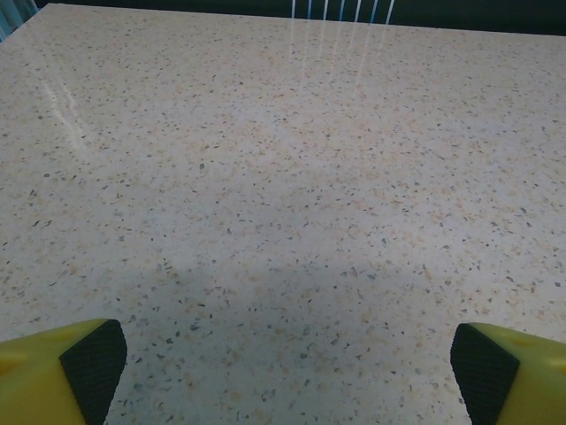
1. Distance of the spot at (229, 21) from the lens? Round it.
around 15in
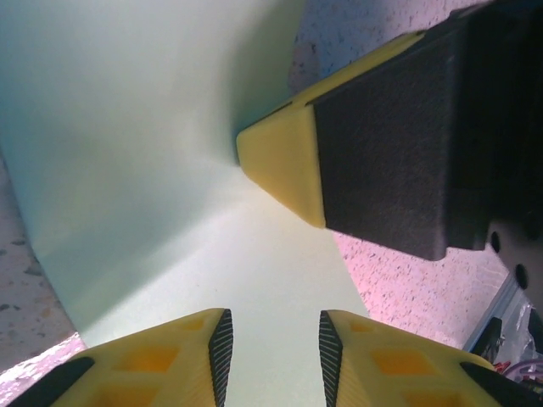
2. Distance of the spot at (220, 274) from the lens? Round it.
around 5in
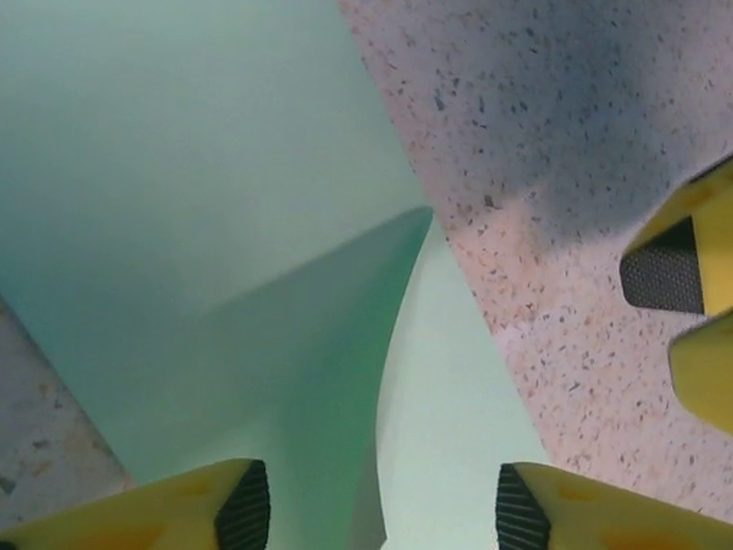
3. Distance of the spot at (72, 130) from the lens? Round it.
around 4in
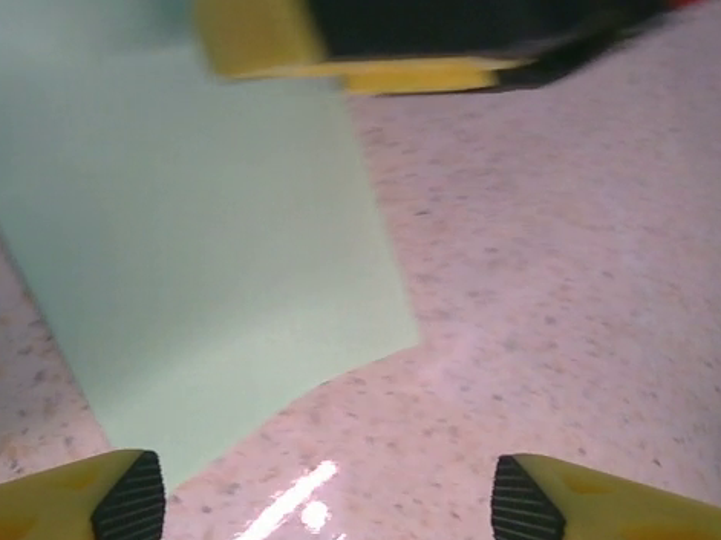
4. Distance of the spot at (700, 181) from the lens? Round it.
around 14in
